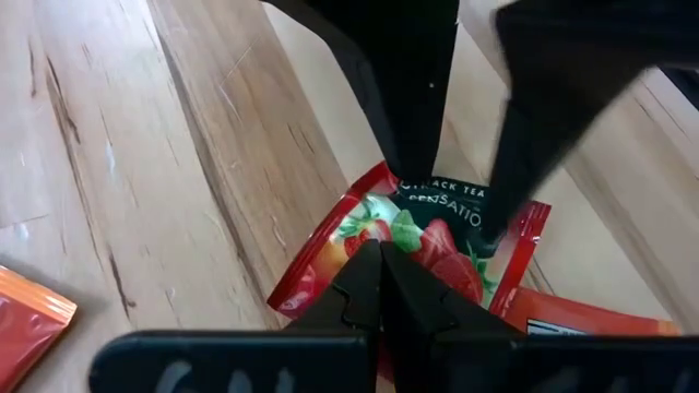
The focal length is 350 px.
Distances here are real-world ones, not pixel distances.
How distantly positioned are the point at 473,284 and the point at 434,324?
5.8 centimetres

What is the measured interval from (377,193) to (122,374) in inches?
3.88

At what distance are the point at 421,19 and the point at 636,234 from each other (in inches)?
5.54

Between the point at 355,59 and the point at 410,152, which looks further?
the point at 410,152

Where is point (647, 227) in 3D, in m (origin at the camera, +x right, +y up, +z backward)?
(0.133, -0.012, -0.157)

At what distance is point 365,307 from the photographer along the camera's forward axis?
0.216 feet

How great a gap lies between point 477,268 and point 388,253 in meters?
0.039

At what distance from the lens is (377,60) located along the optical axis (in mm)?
89

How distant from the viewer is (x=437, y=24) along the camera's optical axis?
9.6 cm

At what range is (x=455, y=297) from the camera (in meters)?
0.071

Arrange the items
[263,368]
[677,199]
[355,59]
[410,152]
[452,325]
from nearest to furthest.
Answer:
[263,368] → [452,325] → [355,59] → [410,152] → [677,199]

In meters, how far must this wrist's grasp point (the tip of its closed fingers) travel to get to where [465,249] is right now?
0.029

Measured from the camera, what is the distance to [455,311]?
65 millimetres

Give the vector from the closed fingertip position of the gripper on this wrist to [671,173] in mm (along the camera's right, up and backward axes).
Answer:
(143, 32, -58)

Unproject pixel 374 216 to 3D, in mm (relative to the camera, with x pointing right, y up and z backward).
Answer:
(8, -6, -122)

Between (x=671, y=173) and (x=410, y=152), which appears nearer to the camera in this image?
(x=410, y=152)

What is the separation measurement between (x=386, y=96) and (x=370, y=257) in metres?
0.043

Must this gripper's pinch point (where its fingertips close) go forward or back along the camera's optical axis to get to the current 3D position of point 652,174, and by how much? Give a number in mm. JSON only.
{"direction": "forward", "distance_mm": 57}

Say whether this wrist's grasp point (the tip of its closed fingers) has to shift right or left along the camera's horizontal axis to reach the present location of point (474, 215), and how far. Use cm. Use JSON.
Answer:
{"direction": "right", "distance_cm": 3.2}

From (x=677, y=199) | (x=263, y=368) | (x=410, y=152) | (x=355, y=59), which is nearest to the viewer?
(x=263, y=368)

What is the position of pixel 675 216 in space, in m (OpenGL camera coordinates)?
(0.148, -0.008, -0.160)

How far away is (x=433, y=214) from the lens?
12.2cm

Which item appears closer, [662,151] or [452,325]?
[452,325]

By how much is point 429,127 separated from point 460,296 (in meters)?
0.059

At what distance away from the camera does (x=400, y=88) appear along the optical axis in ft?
0.320

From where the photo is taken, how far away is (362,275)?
0.264 feet

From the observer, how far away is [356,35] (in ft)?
0.273
